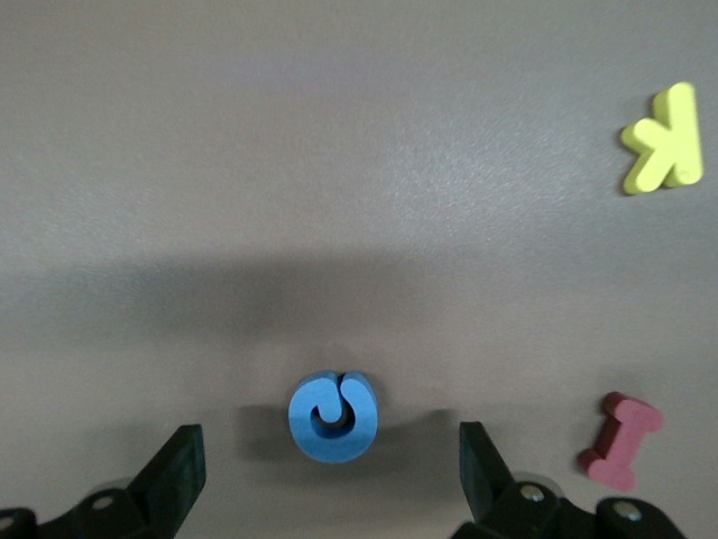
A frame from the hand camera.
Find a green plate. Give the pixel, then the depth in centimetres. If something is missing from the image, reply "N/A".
N/A
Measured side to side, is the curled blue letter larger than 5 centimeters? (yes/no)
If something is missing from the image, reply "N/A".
no
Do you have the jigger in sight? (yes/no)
no
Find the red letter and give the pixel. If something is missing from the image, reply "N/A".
(619, 439)
